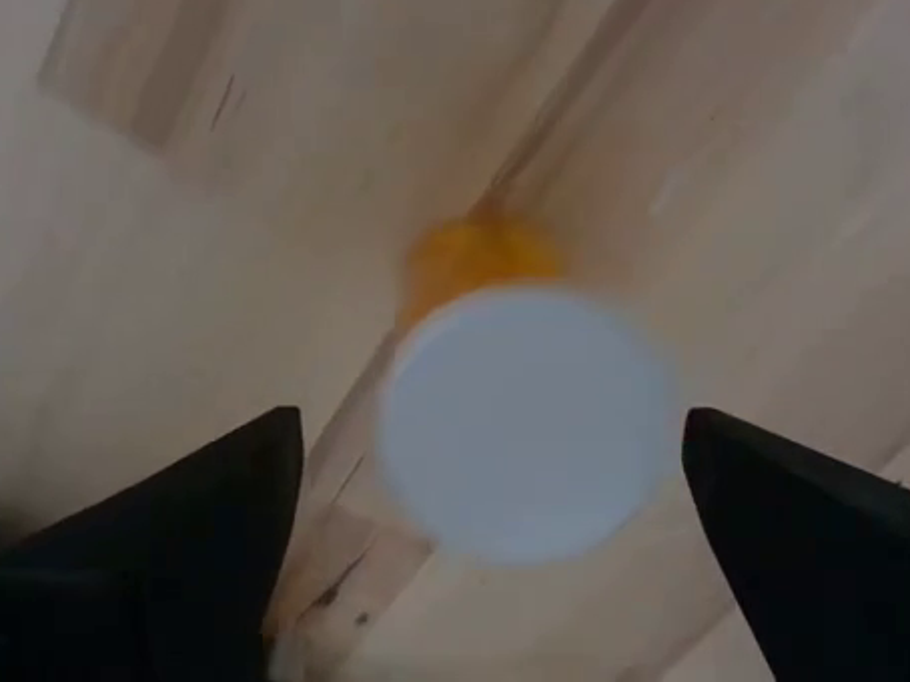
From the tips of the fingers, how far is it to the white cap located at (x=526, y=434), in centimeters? The gap between the jaw tips and the white cap located at (x=526, y=434) is about 1.5 centimeters.
